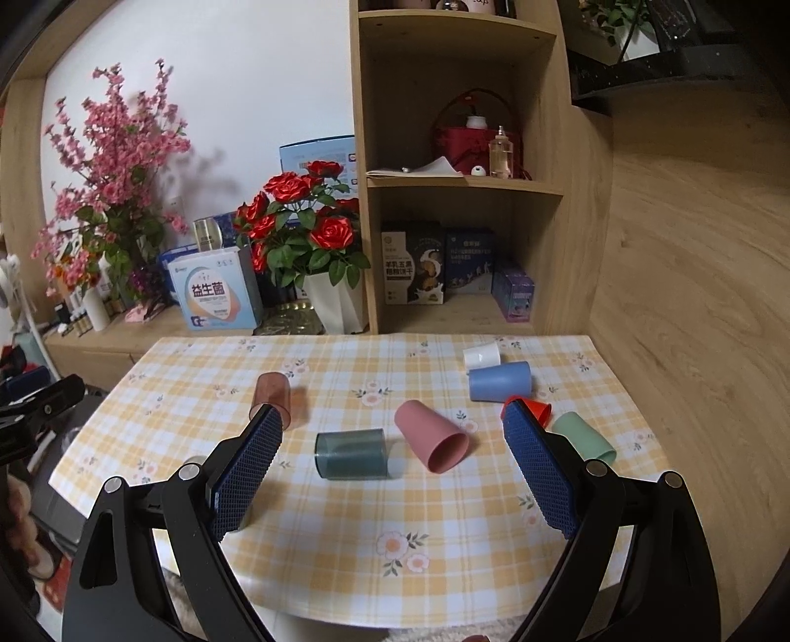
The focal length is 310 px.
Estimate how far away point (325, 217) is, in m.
0.560
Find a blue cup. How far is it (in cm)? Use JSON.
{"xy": [503, 382], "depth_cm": 47.4}
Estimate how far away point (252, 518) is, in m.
0.324
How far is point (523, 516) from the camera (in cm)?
31.5
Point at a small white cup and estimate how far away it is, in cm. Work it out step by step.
Pixel: (481, 355)
Edge pixels: (464, 361), (499, 352)
Span in the image = sqrt((499 - 464)^2 + (361 - 352)^2) = 36 px
Real span: about 6.8 cm
Depth = focal length * real span / span in the image = 310 * 6.8 / 36 = 58.6 cm
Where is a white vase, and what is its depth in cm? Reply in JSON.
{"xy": [341, 310], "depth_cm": 70.9}
